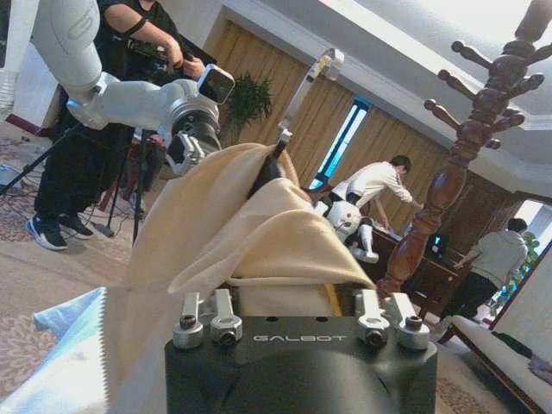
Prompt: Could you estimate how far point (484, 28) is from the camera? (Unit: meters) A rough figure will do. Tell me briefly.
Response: It's 2.6 m away.

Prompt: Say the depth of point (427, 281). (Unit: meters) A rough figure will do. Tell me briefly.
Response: Its depth is about 3.7 m.

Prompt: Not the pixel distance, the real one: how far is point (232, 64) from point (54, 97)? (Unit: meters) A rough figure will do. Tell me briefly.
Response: The distance is about 2.3 m.

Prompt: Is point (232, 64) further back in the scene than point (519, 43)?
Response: Yep.

